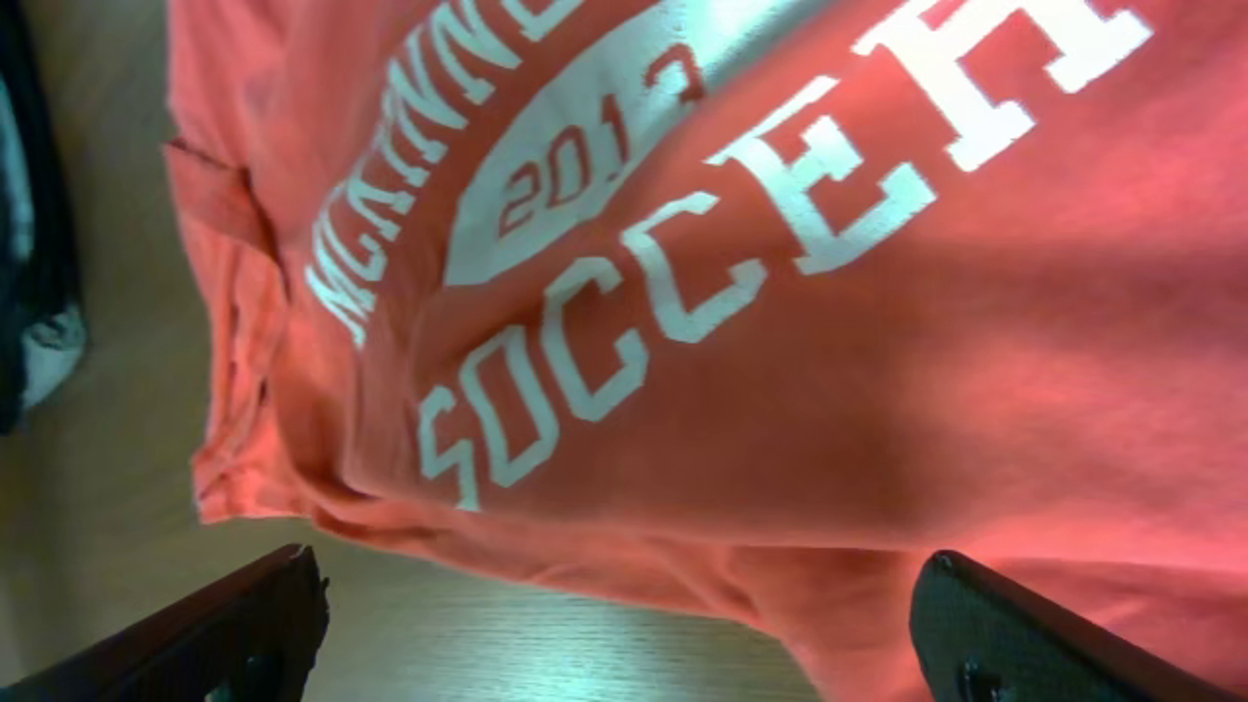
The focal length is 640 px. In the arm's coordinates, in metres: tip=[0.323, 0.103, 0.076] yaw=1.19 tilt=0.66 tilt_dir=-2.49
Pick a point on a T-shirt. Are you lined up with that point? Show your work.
T-shirt: at (726, 295)
Going straight down, the gripper lands at: (772, 474)
Offset right in the picture ~ -0.017 m
Offset up in the picture ~ 0.040 m
Picture right, in the arm's axes = (cos(yaw), sin(yaw)) = (cos(1.19), sin(1.19)) = (0.372, 0.928)
Picture up, in the arm's axes = (-sin(yaw), cos(yaw)) = (-0.928, 0.372)
Move = offset right * picture right + offset up * picture up = -0.017 * (0.372, 0.928) + 0.040 * (-0.928, 0.372) = (-0.043, -0.001) m
New position = tip + move = (0.323, 0.103) + (-0.043, -0.001) = (0.280, 0.102) m
Distance to move = sqrt((-0.043)**2 + (-0.001)**2) = 0.043 m
Lined up (within 0.02 m)? 0.043 >= 0.02, so no
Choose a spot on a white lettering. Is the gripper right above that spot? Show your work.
White lettering: at (687, 324)
Going straight down, the gripper lands at: (772, 474)
Offset right in the picture ~ -0.027 m
Offset up in the picture ~ 0.033 m
Picture right, in the arm's axes = (cos(yaw), sin(yaw)) = (cos(1.19), sin(1.19)) = (0.372, 0.928)
Picture up, in the arm's axes = (-sin(yaw), cos(yaw)) = (-0.928, 0.372)
Move = offset right * picture right + offset up * picture up = -0.027 * (0.372, 0.928) + 0.033 * (-0.928, 0.372) = (-0.041, -0.013) m
New position = tip + move = (0.323, 0.103) + (-0.041, -0.013) = (0.282, 0.090) m
Distance to move = sqrt((-0.041)**2 + (-0.013)**2) = 0.043 m
Lined up (within 0.02 m)? 0.043 >= 0.02, so no
